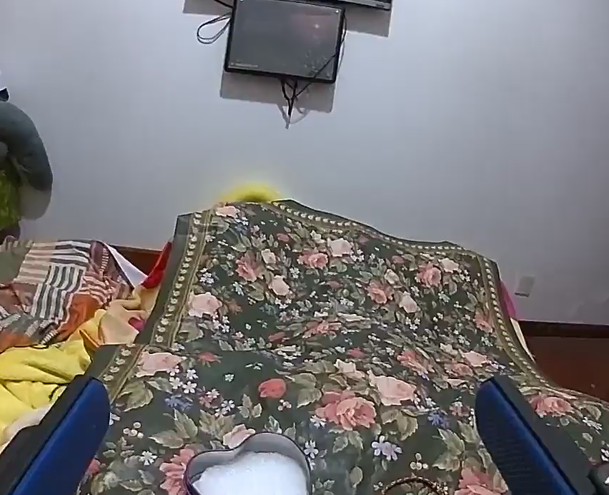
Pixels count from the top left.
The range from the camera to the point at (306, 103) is 157.5 cm.
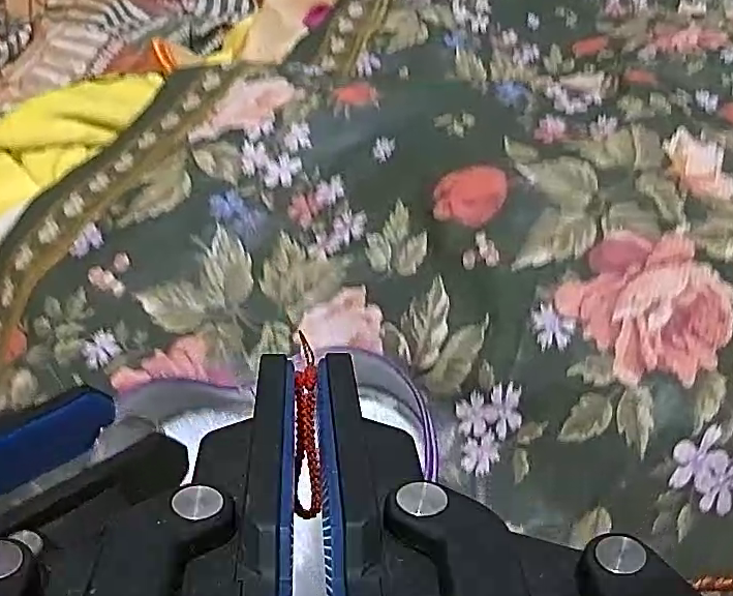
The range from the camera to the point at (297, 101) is 28.6 cm.
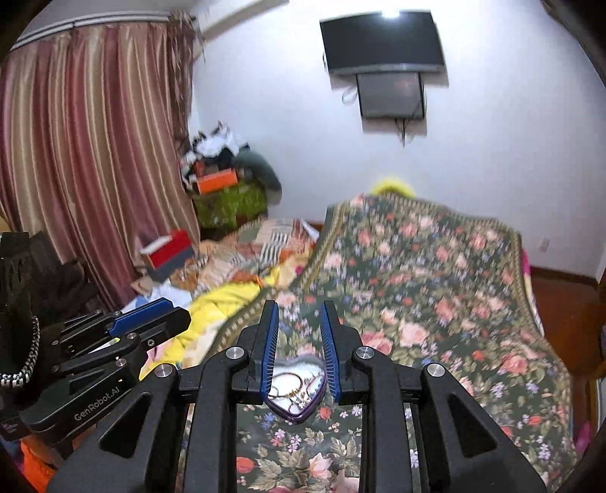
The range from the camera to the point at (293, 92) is 139.5 cm.
